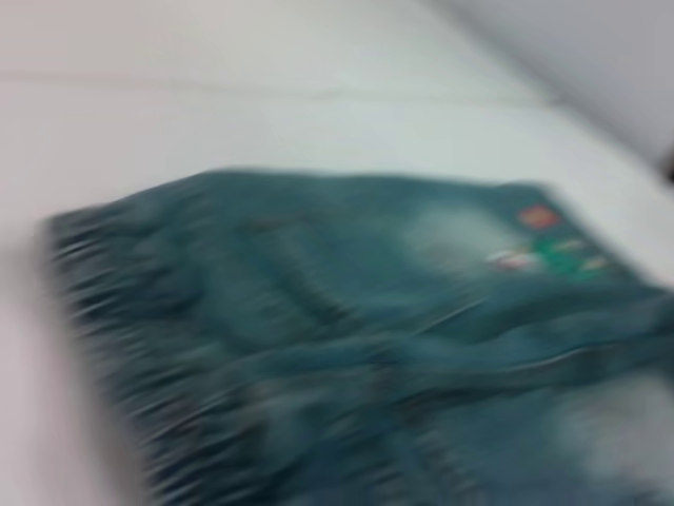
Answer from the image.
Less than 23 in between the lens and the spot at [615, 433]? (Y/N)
Y
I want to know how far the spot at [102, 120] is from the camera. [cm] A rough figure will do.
roughly 42 cm
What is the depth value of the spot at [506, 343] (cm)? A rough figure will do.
roughly 38 cm
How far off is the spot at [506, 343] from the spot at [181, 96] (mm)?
roughly 293 mm
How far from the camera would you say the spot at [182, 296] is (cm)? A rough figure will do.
roughly 31 cm
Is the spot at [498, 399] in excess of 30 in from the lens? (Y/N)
N
